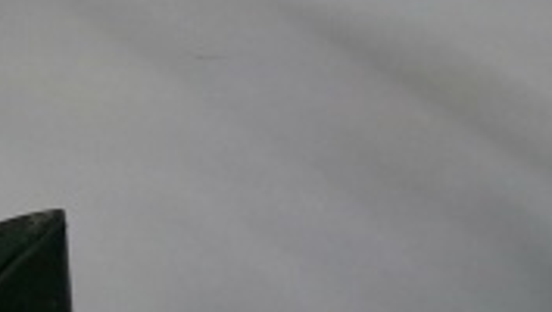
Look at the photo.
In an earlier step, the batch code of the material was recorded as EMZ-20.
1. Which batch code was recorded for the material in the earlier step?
The recorded batch code was EMZ-20.
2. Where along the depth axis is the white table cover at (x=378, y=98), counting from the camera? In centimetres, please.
19.9
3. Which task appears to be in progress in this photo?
No clear task is visible
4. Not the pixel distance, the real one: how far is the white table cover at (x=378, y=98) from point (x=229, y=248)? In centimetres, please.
6.3
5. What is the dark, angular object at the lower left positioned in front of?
It is in front of a pale grey-white surface with soft, shadowy bands.
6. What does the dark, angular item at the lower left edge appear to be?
Probably part of the gripper
